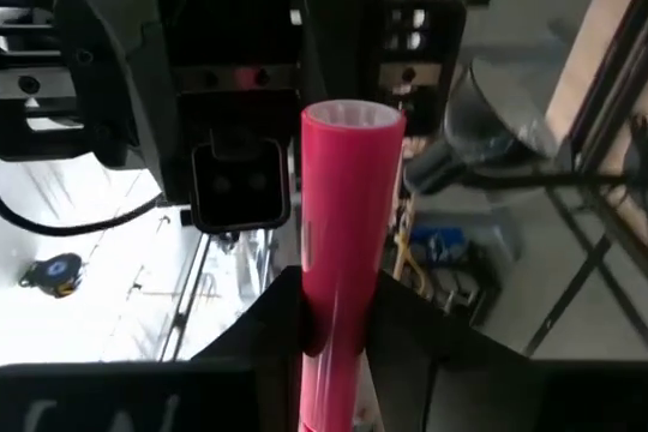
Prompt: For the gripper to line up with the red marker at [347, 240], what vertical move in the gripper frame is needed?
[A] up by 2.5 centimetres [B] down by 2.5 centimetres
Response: A

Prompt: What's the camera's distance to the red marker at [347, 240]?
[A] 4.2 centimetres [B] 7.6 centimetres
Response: B

